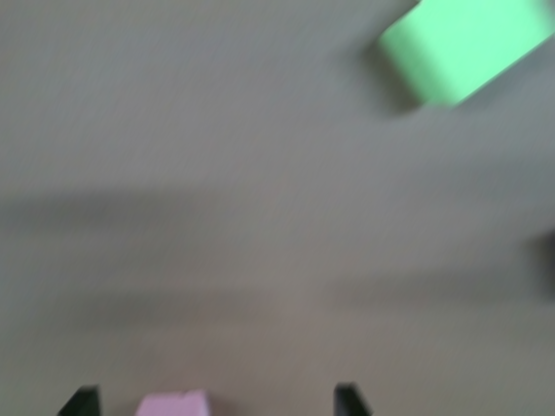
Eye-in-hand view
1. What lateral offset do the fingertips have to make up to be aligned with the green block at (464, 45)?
The left/right gap between the gripper fingers and the green block at (464, 45) measures 5.3 inches right.
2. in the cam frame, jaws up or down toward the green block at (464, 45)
Pointing the TCP at the green block at (464, 45) means moving it in the image up.
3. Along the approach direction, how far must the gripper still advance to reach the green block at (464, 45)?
Only counting the approach direction, the green block at (464, 45) is forward of the fingertip plane by 3.1 inches.
